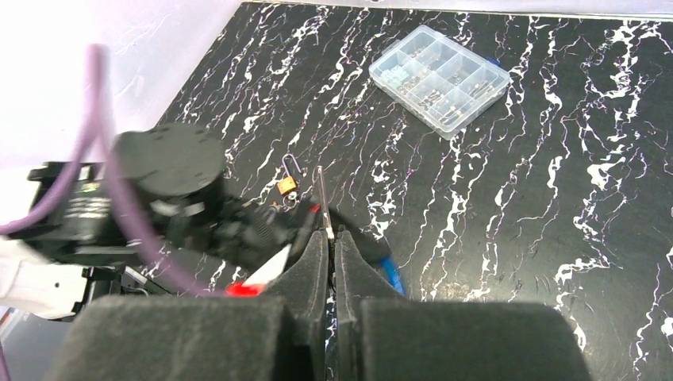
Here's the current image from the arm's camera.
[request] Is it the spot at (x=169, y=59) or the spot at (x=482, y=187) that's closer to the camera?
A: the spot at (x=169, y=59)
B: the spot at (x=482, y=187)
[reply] B: the spot at (x=482, y=187)
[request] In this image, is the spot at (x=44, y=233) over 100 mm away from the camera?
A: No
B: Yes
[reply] B: Yes
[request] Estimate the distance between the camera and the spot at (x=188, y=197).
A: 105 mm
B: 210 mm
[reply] B: 210 mm
